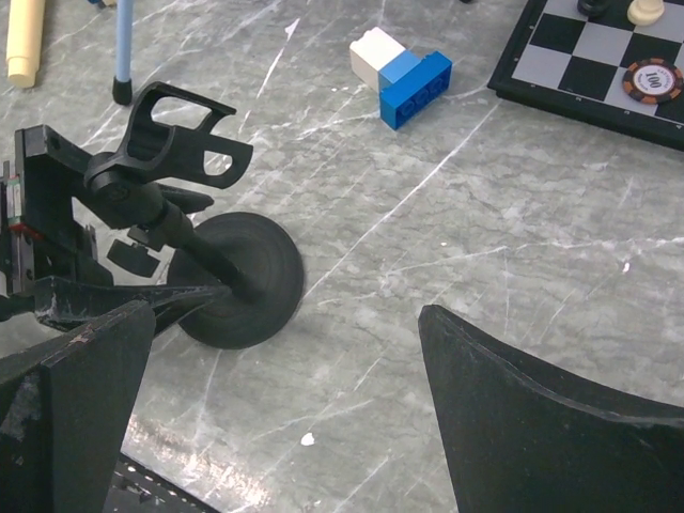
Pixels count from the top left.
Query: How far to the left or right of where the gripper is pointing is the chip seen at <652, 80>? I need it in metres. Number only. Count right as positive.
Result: +0.275
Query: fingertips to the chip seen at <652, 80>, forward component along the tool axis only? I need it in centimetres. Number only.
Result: 24.8
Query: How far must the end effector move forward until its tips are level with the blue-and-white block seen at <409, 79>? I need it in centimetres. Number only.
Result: 27.6
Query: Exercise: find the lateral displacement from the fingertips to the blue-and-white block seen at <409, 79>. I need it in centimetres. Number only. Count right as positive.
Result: +9.5
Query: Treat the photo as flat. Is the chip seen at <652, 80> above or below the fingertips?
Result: above
